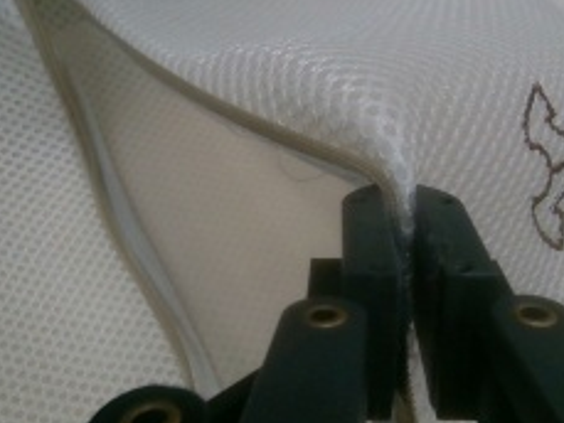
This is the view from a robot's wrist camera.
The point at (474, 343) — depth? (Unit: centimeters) 7.4
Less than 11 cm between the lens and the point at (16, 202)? No
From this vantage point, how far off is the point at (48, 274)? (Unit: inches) 6.9
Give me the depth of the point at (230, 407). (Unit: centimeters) 6.4
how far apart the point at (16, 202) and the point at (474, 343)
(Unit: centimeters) 15.6
